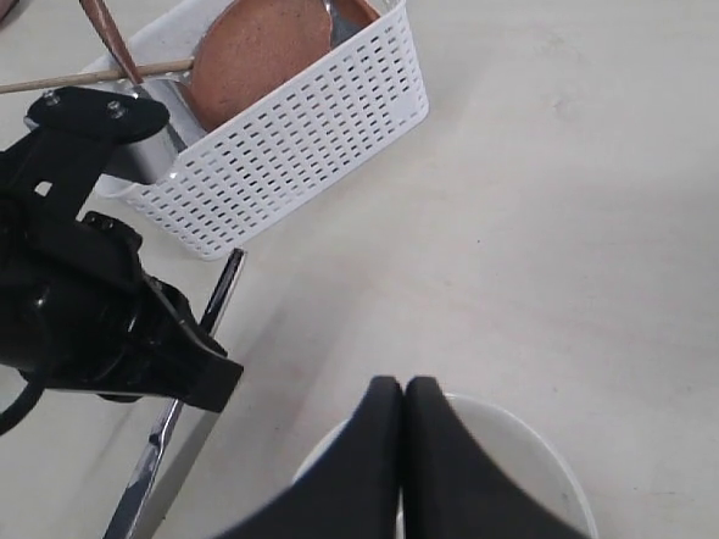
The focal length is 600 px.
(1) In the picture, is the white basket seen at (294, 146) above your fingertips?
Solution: Yes
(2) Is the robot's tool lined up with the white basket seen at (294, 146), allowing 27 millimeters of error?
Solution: No
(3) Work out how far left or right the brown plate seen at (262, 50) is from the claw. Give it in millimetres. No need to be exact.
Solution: Left 87 millimeters
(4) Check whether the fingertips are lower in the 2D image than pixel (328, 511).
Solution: No
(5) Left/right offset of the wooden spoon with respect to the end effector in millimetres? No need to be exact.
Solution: Left 168 millimeters
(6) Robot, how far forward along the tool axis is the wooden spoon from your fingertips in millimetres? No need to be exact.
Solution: 298 millimeters
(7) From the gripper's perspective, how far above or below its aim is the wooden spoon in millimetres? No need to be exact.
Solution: Up 77 millimeters
